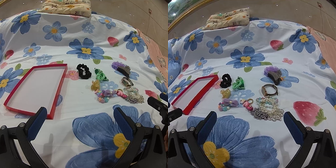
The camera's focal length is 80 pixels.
Q1. Okay, the square-faced watch near 268,90 versus the black scrunchie near 225,80: which one's closer to the camera? Answer in a sentence.
A1. The square-faced watch is closer to the camera.

Q2. closer to camera: the point at 251,136 or the purple scrunchie near 268,70? Answer in a sentence.
A2. It looks like the point at 251,136 is nearer.

Q3. Please compute the straight-line distance between the black scrunchie near 225,80 and the purple scrunchie near 268,70. Tell me briefly.
A3. Close to 0.220 m.

Q4. The point at 282,65 to the square-faced watch near 268,90, how far? Answer in a sentence.
A4. I'd say 0.253 m.

Q5. Depth reading at the shallow red tray near 187,110? Tell me briefly.
A5. Estimated at 0.228 m.

Q6. What's the z-distance of the point at 206,148 from the camera? Answer in a sentence.
A6. I'd estimate 0.118 m.

Q7. Is the point at 198,59 out past 1 m from the camera? Return a boolean.
A7. False

Q8. What's the depth of the point at 302,76 in this frame? Tell me briefly.
A8. Approximately 0.357 m.

